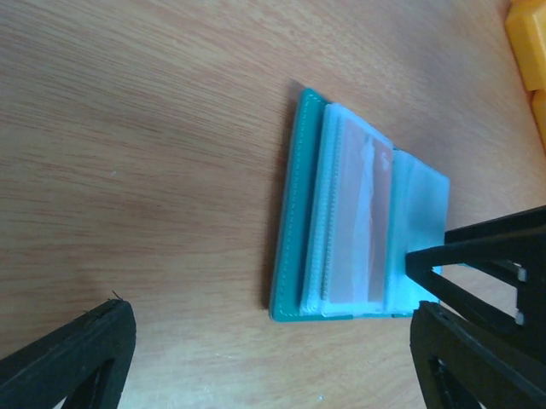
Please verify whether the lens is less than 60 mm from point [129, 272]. Nope.
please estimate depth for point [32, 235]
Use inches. 3.6
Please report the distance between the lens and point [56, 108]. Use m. 0.096
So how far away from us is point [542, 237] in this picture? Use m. 0.140
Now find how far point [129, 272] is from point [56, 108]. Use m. 0.054
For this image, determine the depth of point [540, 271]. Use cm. 14.2
